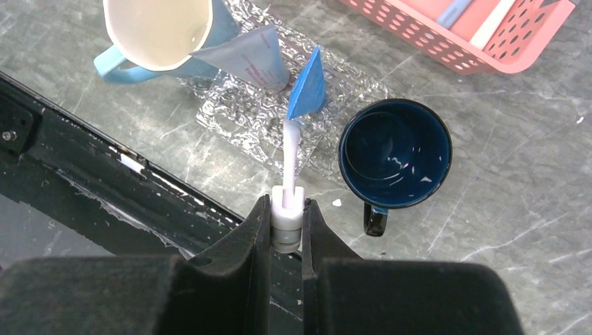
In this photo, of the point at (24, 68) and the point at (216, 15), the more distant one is the point at (24, 68).
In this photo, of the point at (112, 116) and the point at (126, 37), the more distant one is the point at (112, 116).
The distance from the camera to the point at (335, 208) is 34.3 cm.
